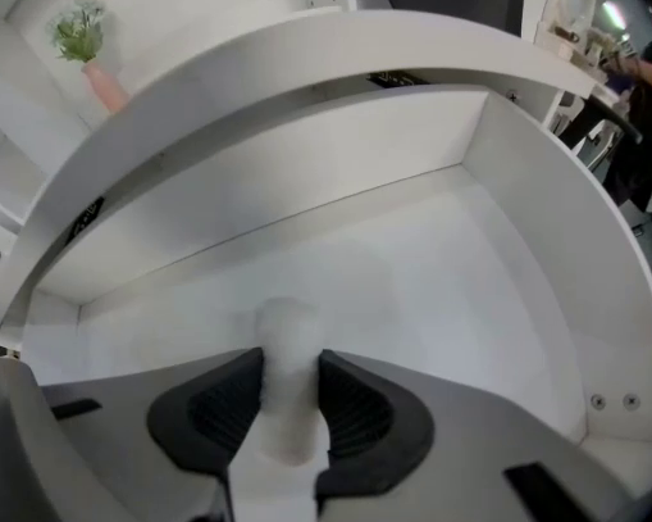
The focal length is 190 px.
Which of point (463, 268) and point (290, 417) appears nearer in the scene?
point (290, 417)

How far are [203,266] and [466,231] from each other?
0.700 feet

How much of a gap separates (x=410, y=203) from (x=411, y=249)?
0.040 m

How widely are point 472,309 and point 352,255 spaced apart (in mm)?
90

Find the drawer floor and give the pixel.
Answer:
(464, 280)

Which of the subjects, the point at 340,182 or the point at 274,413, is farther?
the point at 340,182

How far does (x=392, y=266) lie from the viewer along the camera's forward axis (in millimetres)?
131

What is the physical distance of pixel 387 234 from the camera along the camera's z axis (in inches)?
5.50

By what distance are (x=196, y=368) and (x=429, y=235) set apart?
0.165 meters

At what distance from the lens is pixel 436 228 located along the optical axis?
0.139 meters

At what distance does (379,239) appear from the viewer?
13.9cm

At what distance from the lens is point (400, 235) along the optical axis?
139mm

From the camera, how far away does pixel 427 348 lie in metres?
0.110

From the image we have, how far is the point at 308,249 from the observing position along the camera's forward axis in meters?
0.140

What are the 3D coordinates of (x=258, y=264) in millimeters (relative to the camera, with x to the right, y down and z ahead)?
(-51, 3, 138)

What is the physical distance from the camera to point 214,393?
0.060m

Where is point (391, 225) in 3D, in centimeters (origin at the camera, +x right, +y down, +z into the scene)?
(4.9, -2.6, 14.2)

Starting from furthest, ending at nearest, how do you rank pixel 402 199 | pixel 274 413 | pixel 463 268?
1. pixel 402 199
2. pixel 463 268
3. pixel 274 413
